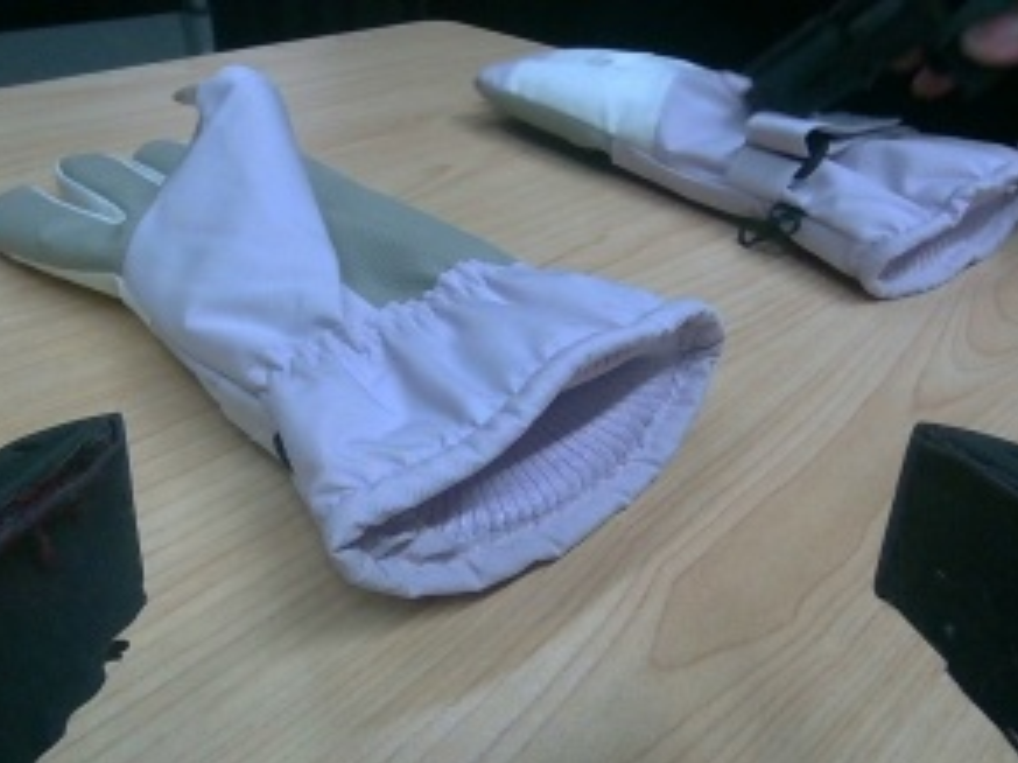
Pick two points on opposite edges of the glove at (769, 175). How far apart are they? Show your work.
Real size ≈ 22.4 cm
Endpoints: (499, 106), (1004, 236)
Size in the image = √((1004 − 499)² + (236 − 106)²) = 521 px
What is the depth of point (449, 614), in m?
0.155
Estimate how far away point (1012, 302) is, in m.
0.263
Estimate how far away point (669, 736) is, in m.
0.135
